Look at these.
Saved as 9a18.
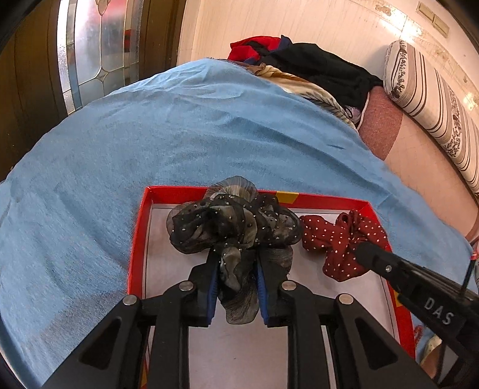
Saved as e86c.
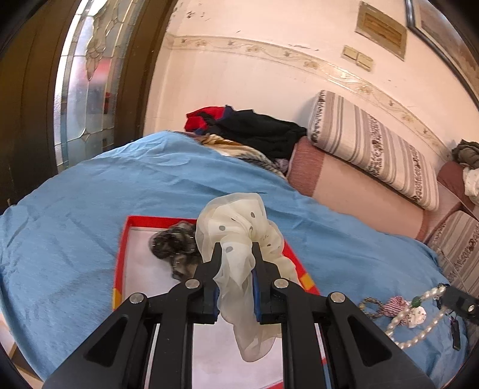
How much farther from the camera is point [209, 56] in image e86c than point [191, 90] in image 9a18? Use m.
0.423
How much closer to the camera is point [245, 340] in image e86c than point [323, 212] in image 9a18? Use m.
0.112
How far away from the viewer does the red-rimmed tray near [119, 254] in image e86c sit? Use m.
0.188
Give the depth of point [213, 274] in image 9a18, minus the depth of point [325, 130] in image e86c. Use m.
-0.453
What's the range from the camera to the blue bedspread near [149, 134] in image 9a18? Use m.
0.227
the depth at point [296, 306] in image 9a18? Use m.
0.062
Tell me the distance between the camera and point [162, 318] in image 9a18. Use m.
0.053
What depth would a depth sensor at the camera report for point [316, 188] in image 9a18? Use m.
0.241
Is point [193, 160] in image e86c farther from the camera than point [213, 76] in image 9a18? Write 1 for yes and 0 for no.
1
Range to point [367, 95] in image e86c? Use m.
0.639
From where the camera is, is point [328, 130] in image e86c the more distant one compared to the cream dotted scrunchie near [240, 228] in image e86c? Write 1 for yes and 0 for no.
1
